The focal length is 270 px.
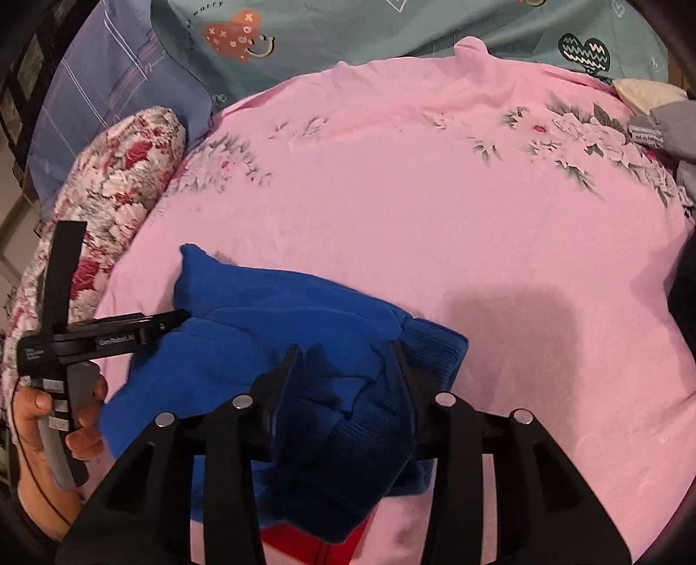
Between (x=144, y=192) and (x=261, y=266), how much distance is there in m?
0.406

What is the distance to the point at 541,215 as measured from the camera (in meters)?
0.172

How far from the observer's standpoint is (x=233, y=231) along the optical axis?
28.1 centimetres

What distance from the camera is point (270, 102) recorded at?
444mm

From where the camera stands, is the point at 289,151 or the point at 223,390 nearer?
the point at 223,390

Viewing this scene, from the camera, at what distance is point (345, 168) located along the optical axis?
27.3cm

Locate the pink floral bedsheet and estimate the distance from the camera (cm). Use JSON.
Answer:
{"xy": [435, 195], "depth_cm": 21.6}

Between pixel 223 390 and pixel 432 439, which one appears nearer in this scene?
pixel 432 439

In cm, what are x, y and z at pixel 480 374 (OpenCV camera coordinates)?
(7.7, 5.2, 13.1)

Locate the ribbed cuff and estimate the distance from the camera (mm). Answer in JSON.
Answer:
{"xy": [435, 347], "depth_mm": 114}

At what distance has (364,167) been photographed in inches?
10.40

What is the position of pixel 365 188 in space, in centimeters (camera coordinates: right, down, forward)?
(1.9, -9.1, 24.7)

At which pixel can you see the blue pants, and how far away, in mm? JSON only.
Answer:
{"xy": [270, 334], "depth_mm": 146}

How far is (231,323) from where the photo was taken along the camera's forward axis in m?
0.161

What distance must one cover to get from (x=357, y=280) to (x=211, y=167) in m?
0.363

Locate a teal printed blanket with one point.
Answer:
(391, 31)

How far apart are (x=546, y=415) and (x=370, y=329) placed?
11.4 cm

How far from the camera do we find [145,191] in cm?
40.5

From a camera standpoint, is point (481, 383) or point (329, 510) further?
point (481, 383)

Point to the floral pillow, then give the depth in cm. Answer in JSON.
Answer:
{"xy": [126, 173], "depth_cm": 37.0}

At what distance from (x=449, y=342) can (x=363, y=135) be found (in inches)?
11.02

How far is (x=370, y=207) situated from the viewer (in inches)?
9.12
